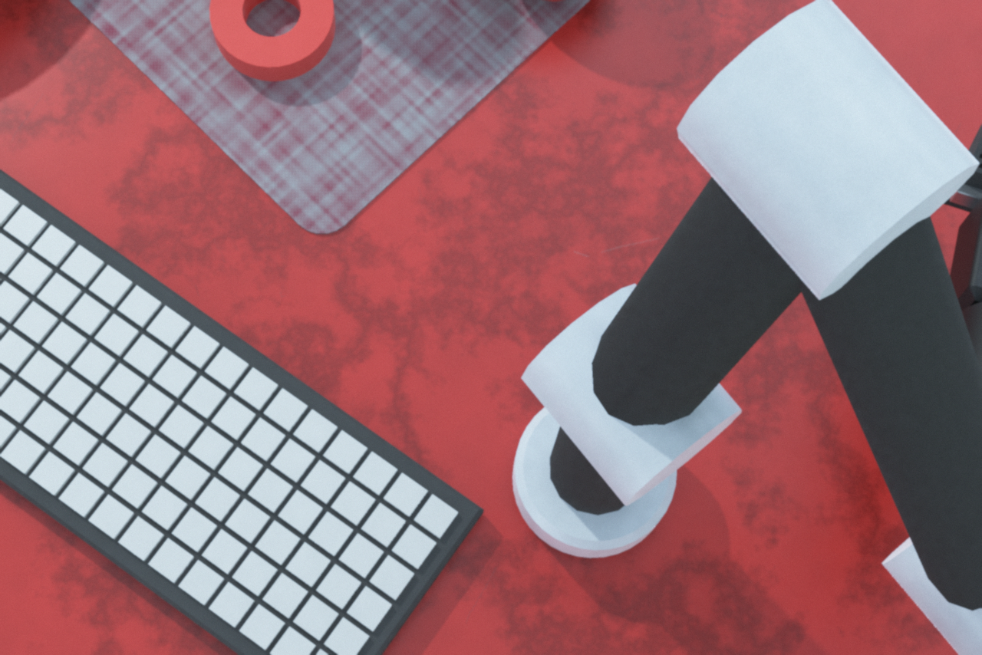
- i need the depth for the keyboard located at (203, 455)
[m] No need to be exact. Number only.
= 0.87
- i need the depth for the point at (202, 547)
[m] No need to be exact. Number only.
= 0.86
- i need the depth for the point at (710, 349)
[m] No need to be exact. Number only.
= 0.60
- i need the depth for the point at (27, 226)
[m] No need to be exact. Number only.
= 0.90
